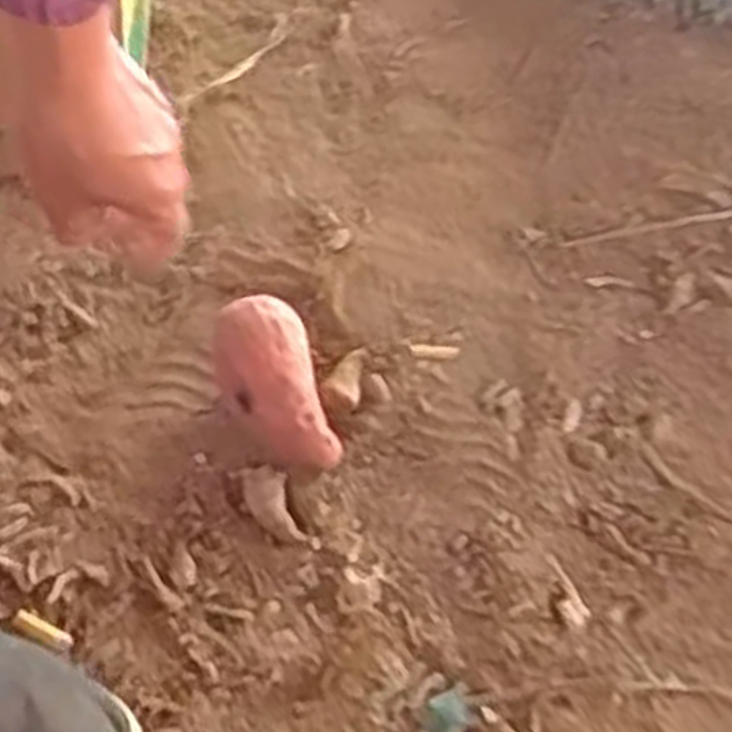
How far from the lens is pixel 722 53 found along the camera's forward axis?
3.422 ft

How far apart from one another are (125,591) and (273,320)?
0.598 ft

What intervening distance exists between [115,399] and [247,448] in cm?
9.9

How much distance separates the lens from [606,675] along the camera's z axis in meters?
0.68

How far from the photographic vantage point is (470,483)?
74.5 cm

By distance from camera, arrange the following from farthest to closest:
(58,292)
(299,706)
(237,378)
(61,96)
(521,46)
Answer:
1. (521,46)
2. (58,292)
3. (237,378)
4. (299,706)
5. (61,96)

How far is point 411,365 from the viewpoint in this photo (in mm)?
797

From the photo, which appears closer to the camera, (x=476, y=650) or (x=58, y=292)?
(x=476, y=650)

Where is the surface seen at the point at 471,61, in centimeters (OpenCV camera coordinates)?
(8.7, -25.1, 98.8)

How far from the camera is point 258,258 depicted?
0.84 meters

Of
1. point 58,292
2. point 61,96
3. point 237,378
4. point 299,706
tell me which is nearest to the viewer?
point 61,96

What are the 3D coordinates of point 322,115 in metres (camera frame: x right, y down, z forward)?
(-0.034, -0.197, 0.944)

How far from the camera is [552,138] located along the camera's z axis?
948mm

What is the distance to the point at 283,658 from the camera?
2.199ft

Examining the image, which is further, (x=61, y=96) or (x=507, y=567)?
(x=507, y=567)

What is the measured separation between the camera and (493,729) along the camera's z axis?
650mm

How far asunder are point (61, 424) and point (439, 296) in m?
0.27

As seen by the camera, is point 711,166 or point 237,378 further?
point 711,166

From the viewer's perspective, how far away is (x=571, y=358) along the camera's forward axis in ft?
2.66

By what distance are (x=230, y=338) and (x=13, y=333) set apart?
156 mm

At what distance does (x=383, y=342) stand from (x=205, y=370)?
0.12 m

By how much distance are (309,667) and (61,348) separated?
10.60 inches

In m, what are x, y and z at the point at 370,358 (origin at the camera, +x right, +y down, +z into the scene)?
(0.002, -0.005, 0.796)
